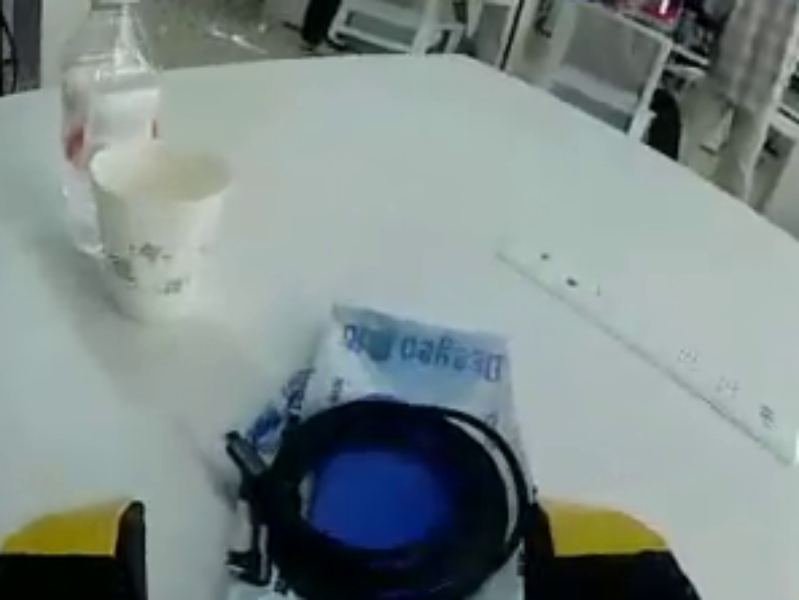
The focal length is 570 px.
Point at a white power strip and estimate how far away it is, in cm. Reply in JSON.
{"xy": [547, 267], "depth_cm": 43.6}
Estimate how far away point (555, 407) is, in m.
0.31
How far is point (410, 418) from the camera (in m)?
0.25
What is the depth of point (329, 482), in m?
0.22
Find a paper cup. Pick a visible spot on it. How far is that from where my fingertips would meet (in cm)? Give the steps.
Where the fingertips would meet: at (379, 494), depth ≈ 12.8 cm
Paper cup: at (157, 192), depth ≈ 26.8 cm
Forward = object depth - fingertip depth = 26.8 - 12.8 = 14.0 cm
Right of the fingertips ≈ -9.7 cm
Down from the fingertips ≈ -9.0 cm
Total distance = sqrt(forward^2 + right^2 + down^2) = sqrt(14.0^2 + (-9.7)^2 + (-9.0)^2) = 19.3 cm
